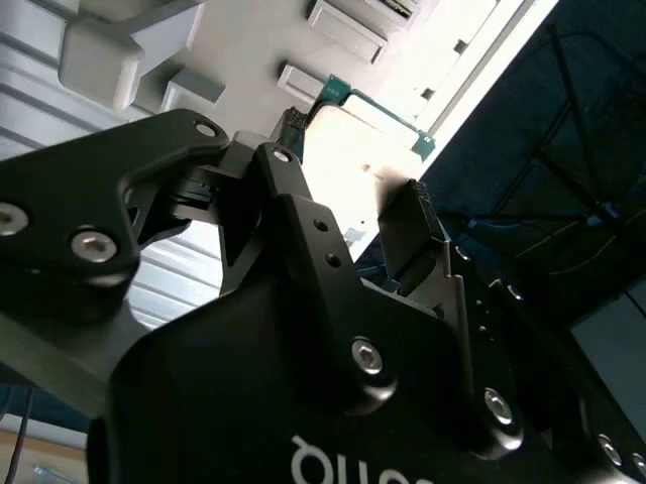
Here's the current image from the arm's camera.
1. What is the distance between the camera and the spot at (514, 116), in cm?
113.9
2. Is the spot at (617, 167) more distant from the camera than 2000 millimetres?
No.
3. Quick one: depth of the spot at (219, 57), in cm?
29.2
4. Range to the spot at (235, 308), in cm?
7.3
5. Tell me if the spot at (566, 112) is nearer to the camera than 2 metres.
Yes.
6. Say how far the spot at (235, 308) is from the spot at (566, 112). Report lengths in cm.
133.0
